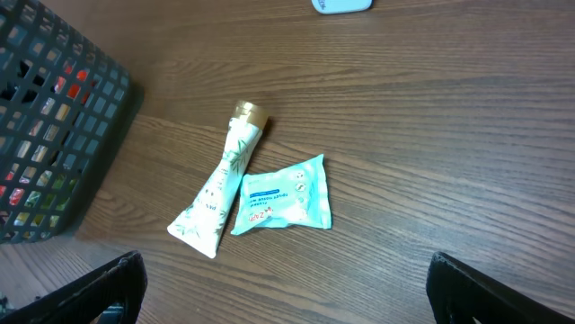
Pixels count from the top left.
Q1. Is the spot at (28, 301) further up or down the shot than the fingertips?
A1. The spot at (28, 301) is further down in the shot.

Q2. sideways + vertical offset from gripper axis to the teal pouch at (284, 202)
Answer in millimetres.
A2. Move the gripper 2 millimetres left and 116 millimetres down.

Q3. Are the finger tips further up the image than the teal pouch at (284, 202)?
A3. No.

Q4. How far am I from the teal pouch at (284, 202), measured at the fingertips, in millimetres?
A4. It's 249 millimetres.

